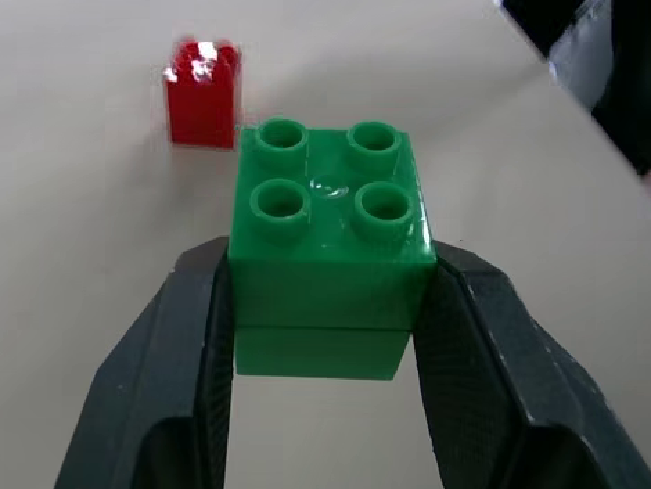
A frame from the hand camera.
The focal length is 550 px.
range to the spot at pixel x=301, y=215: 8.5 cm
sensor-to-spot at pixel x=525, y=352 distance: 6.8 cm
the spot at pixel x=315, y=359 distance from viewpoint: 10.5 cm
the spot at pixel x=582, y=398 z distance from camera: 6.6 cm
the spot at pixel x=435, y=262 camera distance: 8.6 cm
